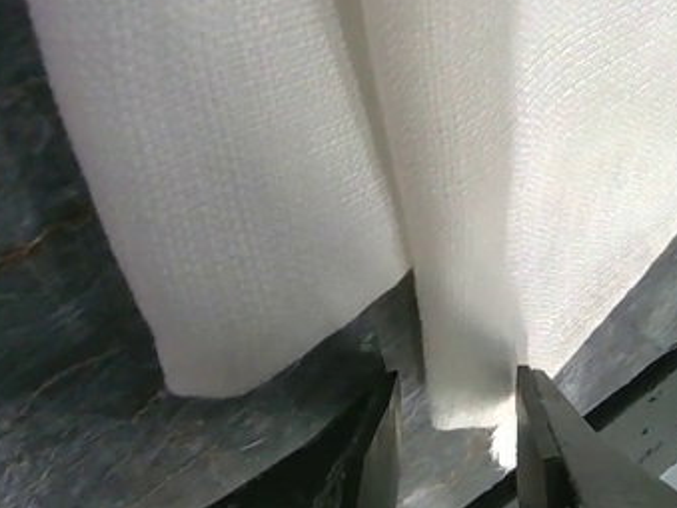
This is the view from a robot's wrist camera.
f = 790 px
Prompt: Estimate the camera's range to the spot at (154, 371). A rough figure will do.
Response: Roughly 11 cm.

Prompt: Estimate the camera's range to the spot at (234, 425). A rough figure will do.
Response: Roughly 13 cm.

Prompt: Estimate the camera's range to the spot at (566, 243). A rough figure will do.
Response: Roughly 14 cm.

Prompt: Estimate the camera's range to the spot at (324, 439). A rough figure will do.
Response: Roughly 11 cm.

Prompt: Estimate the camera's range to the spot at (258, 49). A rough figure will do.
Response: Roughly 8 cm.

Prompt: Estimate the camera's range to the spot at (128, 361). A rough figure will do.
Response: Roughly 11 cm.

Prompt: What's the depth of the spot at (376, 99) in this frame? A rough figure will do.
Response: Roughly 10 cm.

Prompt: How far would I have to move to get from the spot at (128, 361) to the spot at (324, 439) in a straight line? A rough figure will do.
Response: Roughly 3 cm.

